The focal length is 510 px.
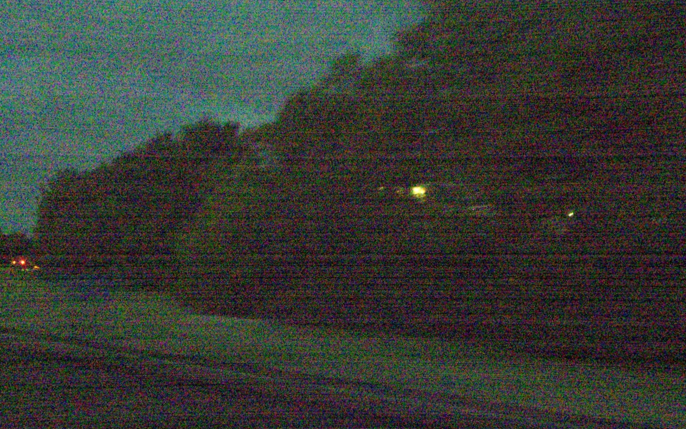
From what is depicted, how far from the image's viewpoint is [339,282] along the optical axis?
17344 millimetres

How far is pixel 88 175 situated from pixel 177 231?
28103 millimetres

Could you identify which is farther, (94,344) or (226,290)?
(226,290)

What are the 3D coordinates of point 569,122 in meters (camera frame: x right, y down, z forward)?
(5.50, -2.14, 12.47)

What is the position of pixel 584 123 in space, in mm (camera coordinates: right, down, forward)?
(5876, -2132, 12500)

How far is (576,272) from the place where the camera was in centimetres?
1160

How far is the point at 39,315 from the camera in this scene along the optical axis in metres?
14.2

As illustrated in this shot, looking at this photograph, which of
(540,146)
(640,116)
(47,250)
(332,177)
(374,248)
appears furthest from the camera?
(47,250)

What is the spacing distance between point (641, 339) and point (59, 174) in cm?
5960

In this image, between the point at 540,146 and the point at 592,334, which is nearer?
the point at 592,334

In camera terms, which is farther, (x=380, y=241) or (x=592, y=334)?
(x=380, y=241)

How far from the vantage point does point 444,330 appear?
15855 millimetres

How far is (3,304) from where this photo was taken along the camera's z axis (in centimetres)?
1696

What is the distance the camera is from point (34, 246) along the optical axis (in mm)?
59428

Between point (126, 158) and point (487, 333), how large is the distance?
39.2 m

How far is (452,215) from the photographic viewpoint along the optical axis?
43.4 feet

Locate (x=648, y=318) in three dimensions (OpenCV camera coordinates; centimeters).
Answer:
(690, 225, 1132)

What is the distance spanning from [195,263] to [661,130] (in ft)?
66.2

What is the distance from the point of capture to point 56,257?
51046 millimetres

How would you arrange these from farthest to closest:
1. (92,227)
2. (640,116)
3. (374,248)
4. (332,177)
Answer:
(92,227)
(332,177)
(374,248)
(640,116)

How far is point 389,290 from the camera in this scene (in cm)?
1679

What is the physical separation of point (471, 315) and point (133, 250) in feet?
104

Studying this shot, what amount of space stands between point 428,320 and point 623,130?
25.6ft
